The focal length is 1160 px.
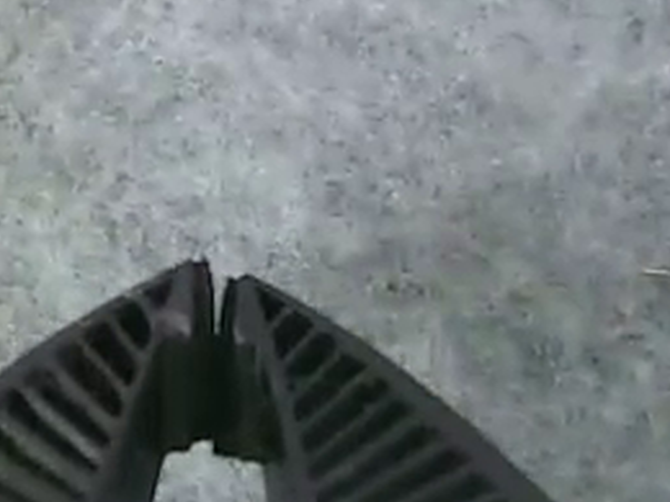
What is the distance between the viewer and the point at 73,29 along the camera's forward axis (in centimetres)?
17.4

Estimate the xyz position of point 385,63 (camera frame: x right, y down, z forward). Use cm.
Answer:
(0.7, -2.8, 17.0)

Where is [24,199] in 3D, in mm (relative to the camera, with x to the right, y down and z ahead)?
(-45, -7, 169)

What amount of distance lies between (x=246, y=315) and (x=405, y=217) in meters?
0.047

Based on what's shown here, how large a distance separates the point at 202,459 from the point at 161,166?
4.2 cm

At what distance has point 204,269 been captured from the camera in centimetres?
13.4

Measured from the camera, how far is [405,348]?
0.161 meters

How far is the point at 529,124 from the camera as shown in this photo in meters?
0.167

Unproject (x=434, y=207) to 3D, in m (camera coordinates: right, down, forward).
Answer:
(0.014, -0.006, 0.165)

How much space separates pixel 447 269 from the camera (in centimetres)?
16.3

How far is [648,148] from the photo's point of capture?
0.165 meters

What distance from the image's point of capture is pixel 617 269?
0.162 metres

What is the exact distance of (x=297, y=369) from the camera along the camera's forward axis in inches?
4.59

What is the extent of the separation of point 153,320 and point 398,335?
0.162 ft

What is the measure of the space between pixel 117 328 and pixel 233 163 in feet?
0.179

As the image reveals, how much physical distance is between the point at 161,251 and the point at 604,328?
0.062 meters

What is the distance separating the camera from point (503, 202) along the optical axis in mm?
165
